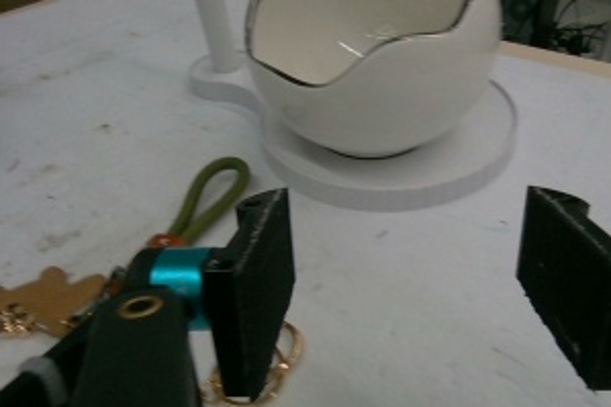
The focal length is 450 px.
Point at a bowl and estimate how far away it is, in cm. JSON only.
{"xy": [370, 68], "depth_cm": 18.8}
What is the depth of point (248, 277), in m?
0.08
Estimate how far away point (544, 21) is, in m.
1.60
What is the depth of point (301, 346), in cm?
18.6
